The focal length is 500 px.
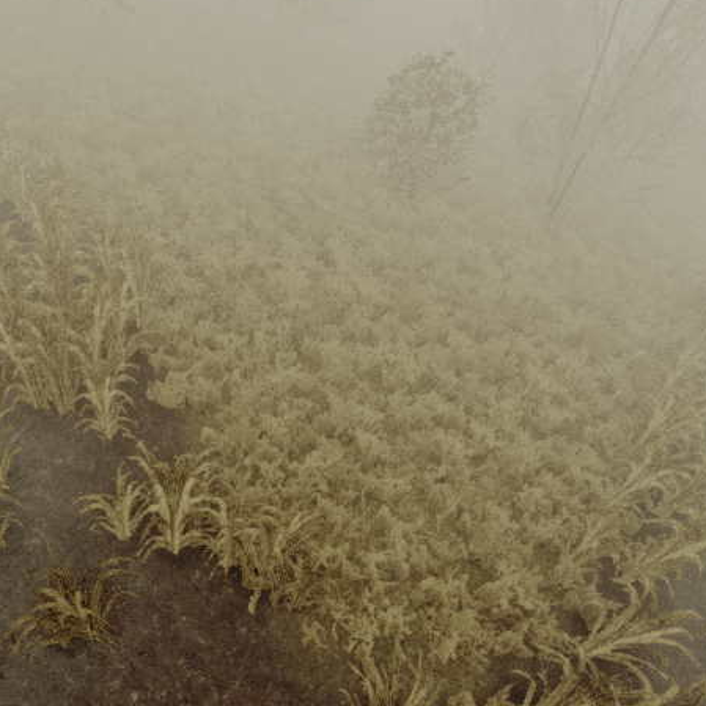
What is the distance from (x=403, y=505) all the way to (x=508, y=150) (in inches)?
553

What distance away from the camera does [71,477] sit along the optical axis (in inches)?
232

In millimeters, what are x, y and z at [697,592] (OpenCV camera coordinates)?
(4680, 3273, 7085)

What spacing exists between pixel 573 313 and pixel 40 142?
486 inches

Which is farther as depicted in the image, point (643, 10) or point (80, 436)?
point (643, 10)

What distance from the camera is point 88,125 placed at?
39.6ft

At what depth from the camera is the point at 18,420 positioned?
625cm

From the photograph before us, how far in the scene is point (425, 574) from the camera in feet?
20.2

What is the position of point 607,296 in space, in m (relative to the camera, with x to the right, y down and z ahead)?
(5.86, -1.30, 12.07)

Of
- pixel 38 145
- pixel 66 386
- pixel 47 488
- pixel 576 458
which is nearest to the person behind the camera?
pixel 47 488

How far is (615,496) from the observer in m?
7.35

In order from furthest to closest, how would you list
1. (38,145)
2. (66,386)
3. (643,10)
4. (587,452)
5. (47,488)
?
(643,10) → (38,145) → (587,452) → (66,386) → (47,488)

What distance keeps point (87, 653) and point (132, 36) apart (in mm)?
19169

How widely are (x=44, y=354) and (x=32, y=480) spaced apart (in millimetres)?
1559

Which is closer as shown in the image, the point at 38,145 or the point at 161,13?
the point at 38,145

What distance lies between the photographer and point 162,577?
17.5 feet

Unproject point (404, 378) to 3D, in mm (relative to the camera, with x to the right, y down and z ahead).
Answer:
(837, 425, 8417)

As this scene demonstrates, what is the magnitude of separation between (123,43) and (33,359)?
15.4 m

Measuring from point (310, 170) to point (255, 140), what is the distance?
1715 mm

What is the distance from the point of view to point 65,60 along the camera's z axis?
13919mm

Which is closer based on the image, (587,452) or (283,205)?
(587,452)

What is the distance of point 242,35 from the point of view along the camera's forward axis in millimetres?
20293

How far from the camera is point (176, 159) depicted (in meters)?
11.7
